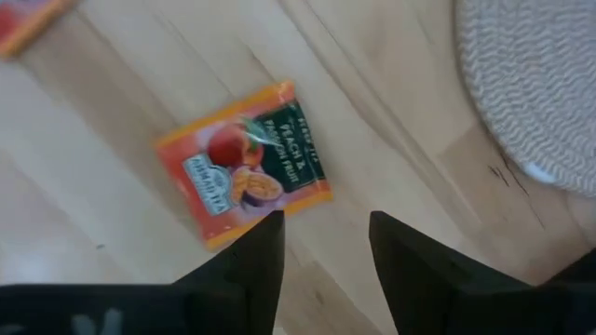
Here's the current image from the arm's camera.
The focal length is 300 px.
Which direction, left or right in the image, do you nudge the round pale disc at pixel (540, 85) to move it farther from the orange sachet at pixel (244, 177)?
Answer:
right
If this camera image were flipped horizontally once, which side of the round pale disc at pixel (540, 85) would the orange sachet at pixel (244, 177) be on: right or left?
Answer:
right
